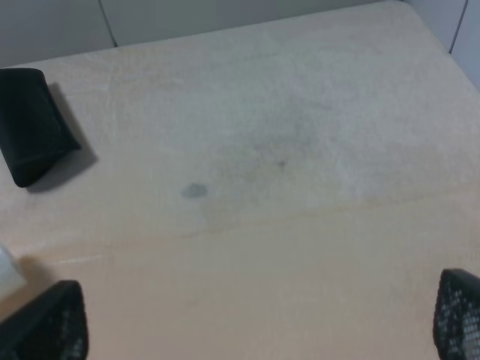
Q: how far are the fingertips from the small dark stain (inches)? Number only.

13.8

